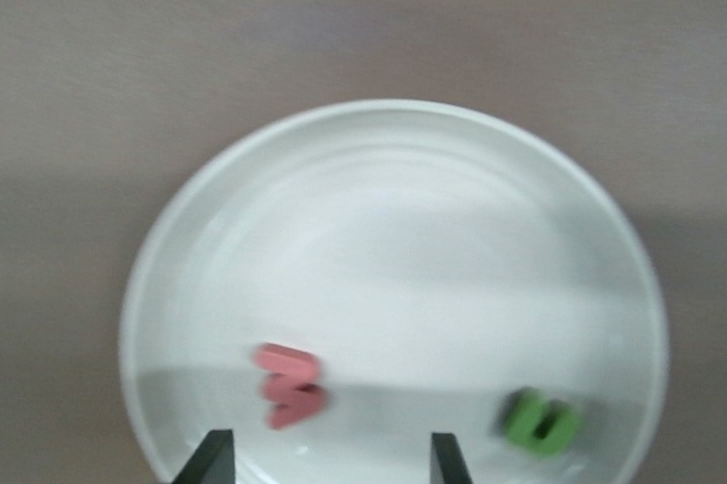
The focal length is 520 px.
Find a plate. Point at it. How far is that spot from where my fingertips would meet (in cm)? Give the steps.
Where the fingertips would meet: at (334, 458), depth ≈ 16.4 cm
Plate: at (416, 244), depth ≈ 19.8 cm
Ahead = object depth - fingertip depth = 19.8 - 16.4 = 3.4 cm
Right of the fingertips ≈ 2.9 cm
Down from the fingertips ≈ -6.9 cm
Total distance = sqrt(ahead^2 + right^2 + down^2) = sqrt(3.4^2 + 2.9^2 + (-6.9)^2) = 8.2 cm
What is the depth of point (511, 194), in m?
0.19
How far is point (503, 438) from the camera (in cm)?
21.5
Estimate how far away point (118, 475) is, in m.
0.23
